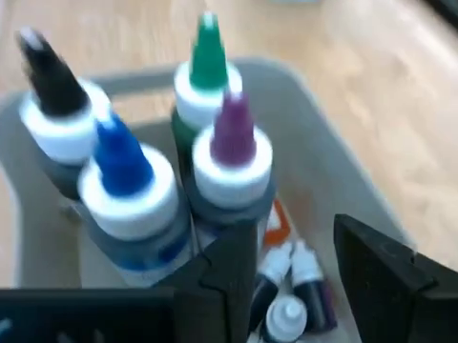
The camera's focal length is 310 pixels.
1. Pulled directly away from the camera, would the white cap @ (x=287, y=312) lead the way ahead of the bottle @ (x=60, y=108)?
yes
2. To bring the camera into contact with one of the white cap @ (x=287, y=312) or the bottle @ (x=60, y=108), which needs less travel?
the bottle
3. If things can only be pushed leftward in the camera's view, which of the bottle @ (x=60, y=108) or the white cap @ (x=287, y=312) should be pushed to widen the gap between them?
the bottle
4. For the bottle @ (x=60, y=108) to be kept by the crop, which half of the frame should be trimmed off, right or left?
right
